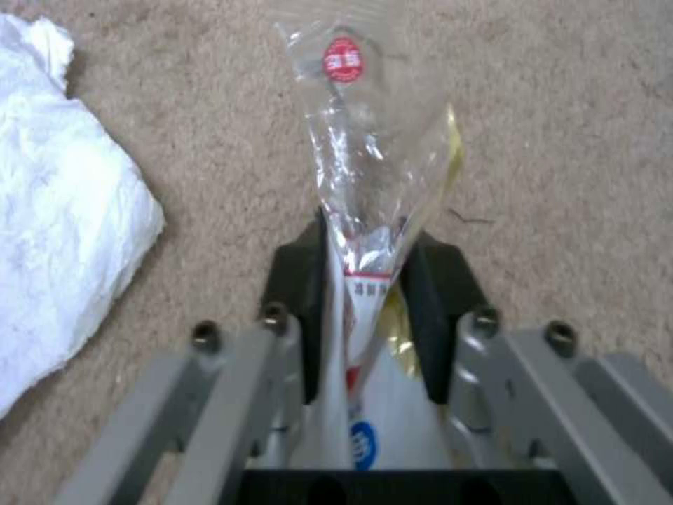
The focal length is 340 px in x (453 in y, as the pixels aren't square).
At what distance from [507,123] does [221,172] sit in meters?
0.131

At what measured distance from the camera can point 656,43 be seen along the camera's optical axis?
180 millimetres

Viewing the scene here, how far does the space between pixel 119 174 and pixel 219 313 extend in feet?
0.184

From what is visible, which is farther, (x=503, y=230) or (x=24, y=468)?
(x=503, y=230)

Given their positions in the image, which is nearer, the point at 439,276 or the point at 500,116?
the point at 439,276

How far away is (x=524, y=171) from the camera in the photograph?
14.9 centimetres

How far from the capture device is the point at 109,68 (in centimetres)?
16.9

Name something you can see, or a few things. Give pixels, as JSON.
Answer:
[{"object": "clear plastic wrapper", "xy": [372, 160]}]

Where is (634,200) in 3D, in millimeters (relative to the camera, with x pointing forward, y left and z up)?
(144, -126, 17)

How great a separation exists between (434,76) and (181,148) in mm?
123

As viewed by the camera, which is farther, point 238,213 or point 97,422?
point 238,213

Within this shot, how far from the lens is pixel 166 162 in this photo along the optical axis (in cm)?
14.9

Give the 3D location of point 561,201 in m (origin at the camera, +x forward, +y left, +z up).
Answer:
(0.143, -0.094, 0.016)

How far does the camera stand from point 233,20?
18.4 cm

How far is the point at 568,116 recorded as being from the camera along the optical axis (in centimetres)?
16.1

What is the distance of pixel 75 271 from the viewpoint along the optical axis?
118 millimetres

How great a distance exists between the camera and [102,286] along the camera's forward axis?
0.387 feet

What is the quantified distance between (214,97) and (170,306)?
8.1 cm
